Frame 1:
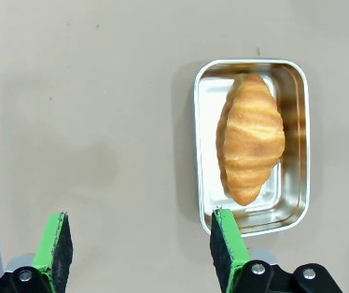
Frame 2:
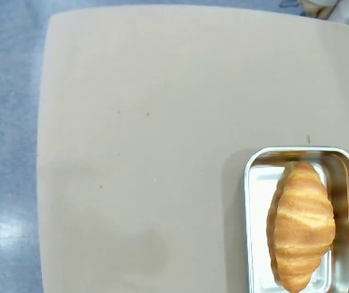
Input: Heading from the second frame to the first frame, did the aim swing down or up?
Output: down
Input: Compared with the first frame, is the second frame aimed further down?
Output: no
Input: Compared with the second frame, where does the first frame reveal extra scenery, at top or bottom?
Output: bottom
